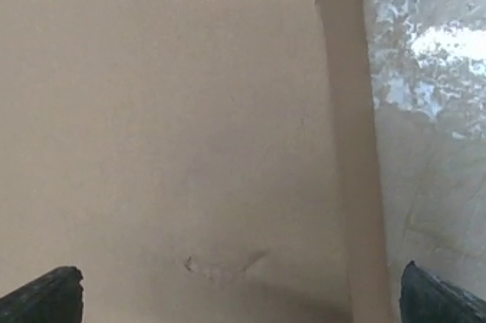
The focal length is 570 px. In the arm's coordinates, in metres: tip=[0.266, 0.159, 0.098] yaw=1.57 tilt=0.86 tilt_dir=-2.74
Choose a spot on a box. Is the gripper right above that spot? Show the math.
Box: at (124, 41)
Where the gripper would land: (273, 258)
Offset right in the picture ~ -0.050 m
Offset up in the picture ~ 0.067 m
Picture right, in the arm's axes = (cos(yaw), sin(yaw)) = (cos(1.57), sin(1.57)) = (0.001, 1.000)
Picture up, in the arm's axes = (-sin(yaw), cos(yaw)) = (-1.000, 0.001)
Move = offset right * picture right + offset up * picture up = -0.050 * (0.001, 1.000) + 0.067 * (-1.000, 0.001) = (-0.067, -0.050) m
Target = tip + move = (0.266, 0.159) + (-0.067, -0.050) = (0.199, 0.109) m
Distance to move = sqrt((-0.067)**2 + (-0.050)**2) = 0.084 m
Lined up (within 0.02 m)? 0.084 >= 0.02, so no
